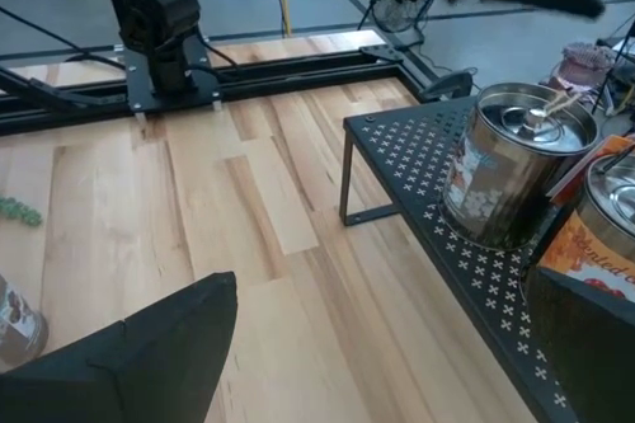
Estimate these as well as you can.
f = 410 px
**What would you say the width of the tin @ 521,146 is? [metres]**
About 0.061 metres, judging by the image.

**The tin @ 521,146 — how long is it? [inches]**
Probably 4.5 inches.

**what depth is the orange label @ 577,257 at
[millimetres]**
Its depth is about 218 millimetres.

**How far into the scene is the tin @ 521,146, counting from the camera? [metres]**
Roughly 0.232 metres from the viewpoint.

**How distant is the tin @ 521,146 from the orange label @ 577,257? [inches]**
Best guess: 2.6 inches.

